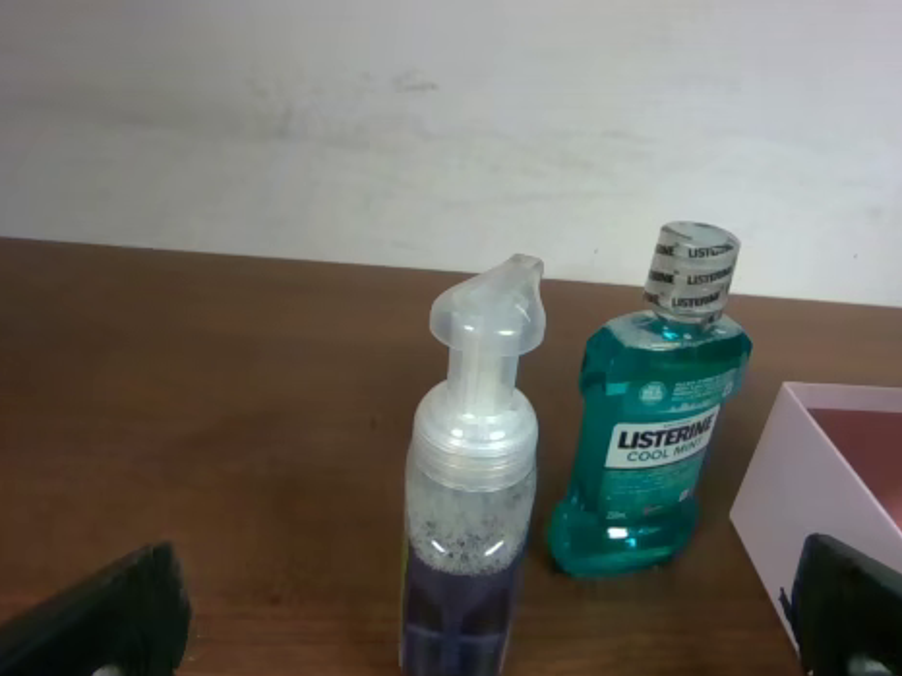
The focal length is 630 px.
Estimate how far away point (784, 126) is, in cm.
56.5
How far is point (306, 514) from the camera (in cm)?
33.2
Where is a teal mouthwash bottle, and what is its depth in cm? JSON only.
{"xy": [668, 351], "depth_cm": 24.6}
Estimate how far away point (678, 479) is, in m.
0.29
